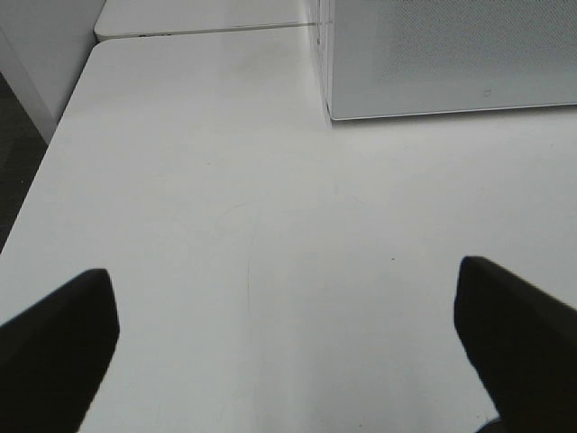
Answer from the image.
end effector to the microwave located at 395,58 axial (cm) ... 36.6
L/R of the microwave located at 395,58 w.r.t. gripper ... right
